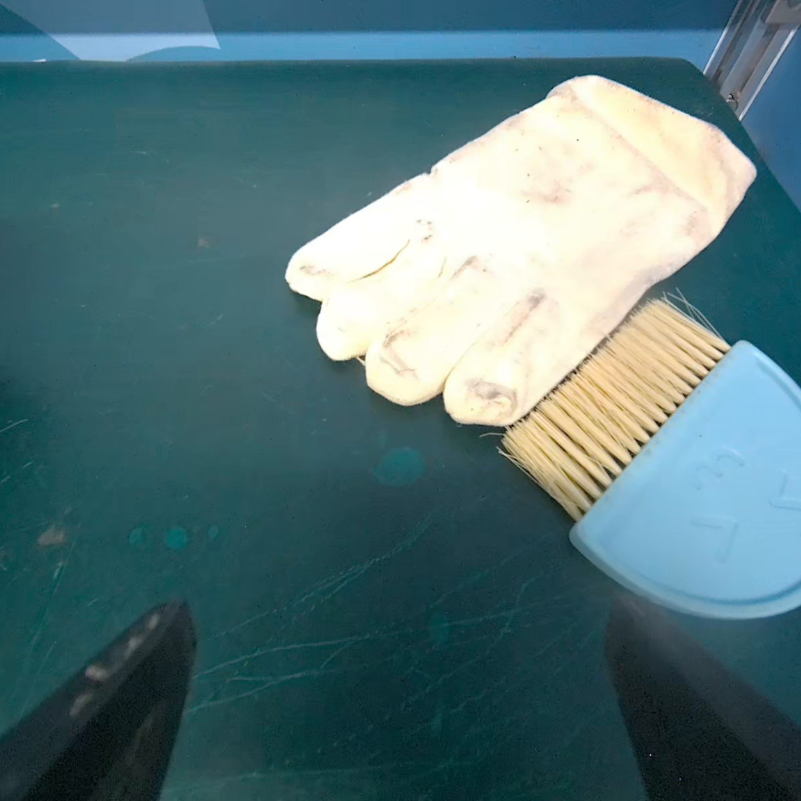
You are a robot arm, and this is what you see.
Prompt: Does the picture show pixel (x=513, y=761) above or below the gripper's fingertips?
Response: below

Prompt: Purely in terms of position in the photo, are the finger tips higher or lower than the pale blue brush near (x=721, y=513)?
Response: lower

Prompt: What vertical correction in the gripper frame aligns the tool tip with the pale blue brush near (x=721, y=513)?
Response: 0.029 meters down

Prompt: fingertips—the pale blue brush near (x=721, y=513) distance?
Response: 0.143 meters

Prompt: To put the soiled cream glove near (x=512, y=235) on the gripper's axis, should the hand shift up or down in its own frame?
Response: up

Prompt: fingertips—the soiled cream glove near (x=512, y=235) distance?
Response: 0.203 meters

